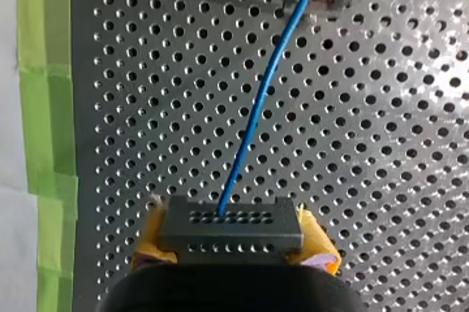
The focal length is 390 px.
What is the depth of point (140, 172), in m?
0.36
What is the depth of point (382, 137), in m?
0.32
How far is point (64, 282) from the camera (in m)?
0.41
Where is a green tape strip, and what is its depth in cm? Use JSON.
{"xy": [44, 14], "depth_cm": 33.6}
